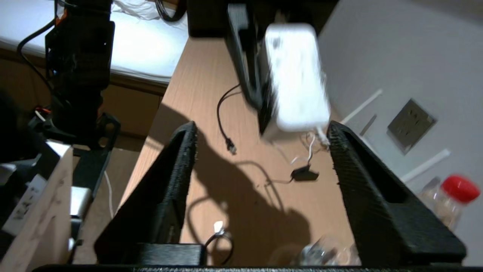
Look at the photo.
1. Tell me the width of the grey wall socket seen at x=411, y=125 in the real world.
I'd estimate 10.4 centimeters.
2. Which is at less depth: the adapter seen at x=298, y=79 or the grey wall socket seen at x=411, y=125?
It looks like the adapter is nearer.
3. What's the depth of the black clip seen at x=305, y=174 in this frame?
The camera is 55.5 centimeters from the black clip seen at x=305, y=174.
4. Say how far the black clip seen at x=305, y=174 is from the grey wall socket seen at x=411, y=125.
approx 30.8 centimeters
